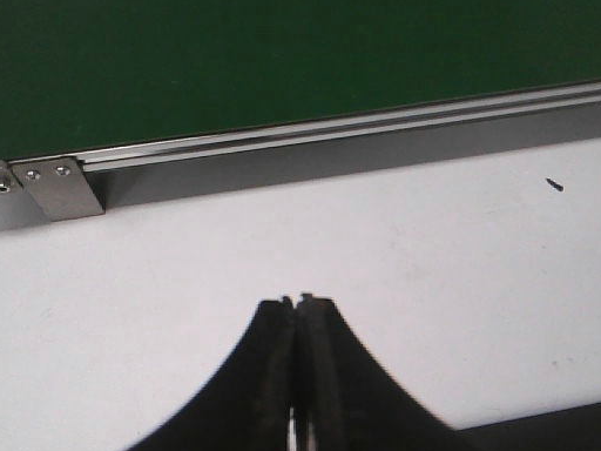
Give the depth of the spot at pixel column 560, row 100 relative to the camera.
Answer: 359 millimetres
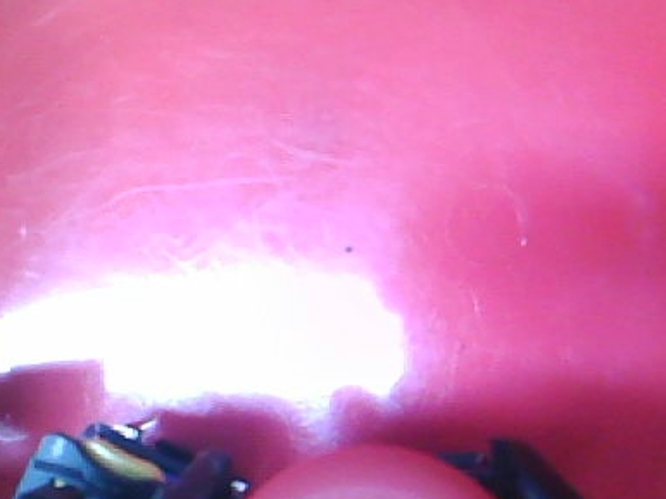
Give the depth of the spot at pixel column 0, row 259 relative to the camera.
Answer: 181 millimetres
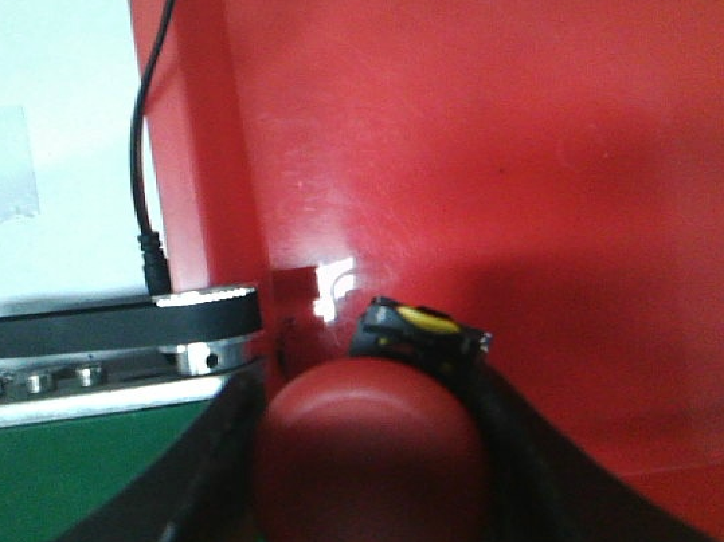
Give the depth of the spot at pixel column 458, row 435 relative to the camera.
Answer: 96 millimetres
